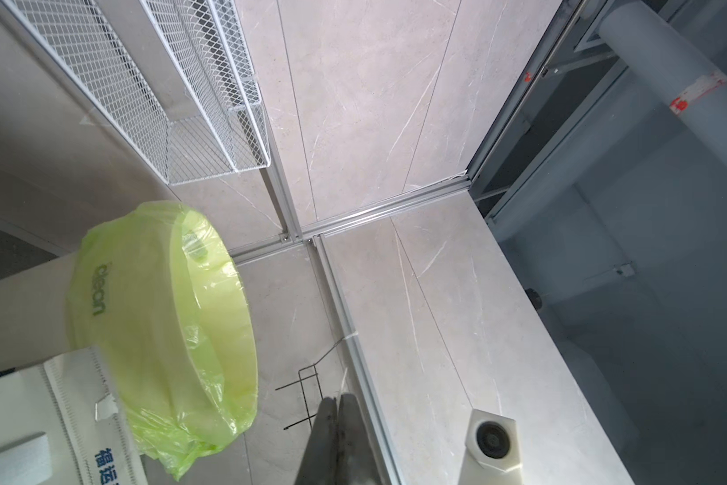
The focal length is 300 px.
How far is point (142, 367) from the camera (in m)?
0.259
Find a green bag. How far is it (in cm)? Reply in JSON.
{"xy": [157, 305], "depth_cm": 26.4}
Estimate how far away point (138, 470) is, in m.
0.208
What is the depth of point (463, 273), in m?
0.798
